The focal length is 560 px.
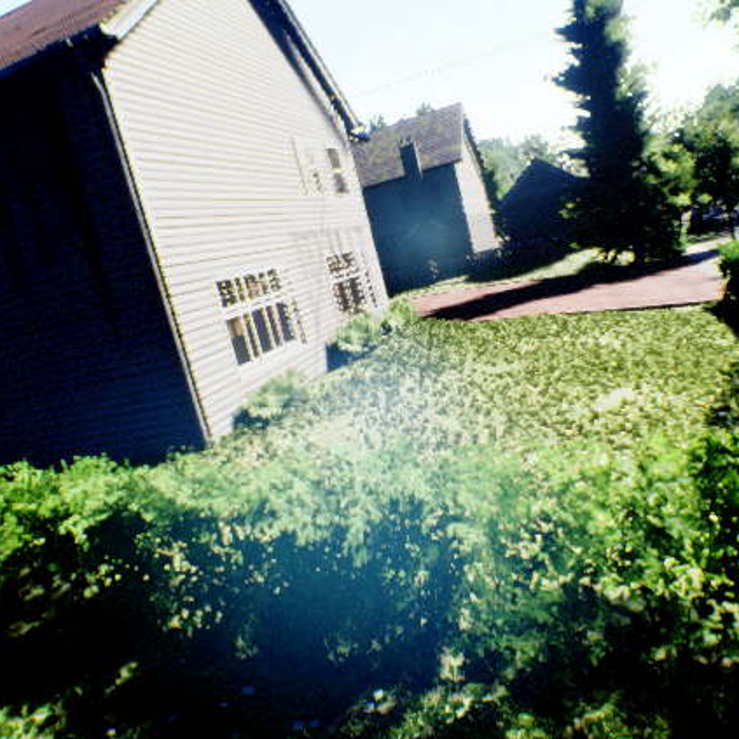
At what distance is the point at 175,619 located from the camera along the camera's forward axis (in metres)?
6.06

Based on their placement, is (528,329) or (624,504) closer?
(624,504)

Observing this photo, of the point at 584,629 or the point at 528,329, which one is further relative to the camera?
the point at 528,329

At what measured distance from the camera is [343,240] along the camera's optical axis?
16.4 m

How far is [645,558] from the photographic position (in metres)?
3.86

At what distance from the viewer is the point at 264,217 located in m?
12.6

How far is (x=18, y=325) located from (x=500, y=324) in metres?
12.5

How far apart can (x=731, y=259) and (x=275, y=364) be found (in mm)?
12604

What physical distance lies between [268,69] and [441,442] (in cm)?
1078

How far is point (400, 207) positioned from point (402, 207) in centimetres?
40

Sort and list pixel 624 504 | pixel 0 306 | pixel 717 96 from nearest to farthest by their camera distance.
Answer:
pixel 624 504 → pixel 0 306 → pixel 717 96

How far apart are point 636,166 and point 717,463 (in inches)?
1009

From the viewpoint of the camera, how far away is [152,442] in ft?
34.8

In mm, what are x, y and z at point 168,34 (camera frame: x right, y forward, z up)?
(-3871, 10426, 6484)

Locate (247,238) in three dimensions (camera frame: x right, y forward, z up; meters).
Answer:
(-2.58, 11.87, 2.82)

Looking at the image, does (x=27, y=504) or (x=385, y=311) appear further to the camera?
(x=385, y=311)

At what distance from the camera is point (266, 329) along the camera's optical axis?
2083 centimetres

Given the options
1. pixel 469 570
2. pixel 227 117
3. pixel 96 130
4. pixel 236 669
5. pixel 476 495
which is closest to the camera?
pixel 476 495

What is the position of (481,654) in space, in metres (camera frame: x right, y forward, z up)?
(0.85, 4.41, -2.11)

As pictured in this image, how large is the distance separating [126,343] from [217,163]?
4.06m

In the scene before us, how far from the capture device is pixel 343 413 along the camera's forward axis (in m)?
10.2

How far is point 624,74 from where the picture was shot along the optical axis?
80.2 feet

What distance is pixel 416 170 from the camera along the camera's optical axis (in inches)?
1345
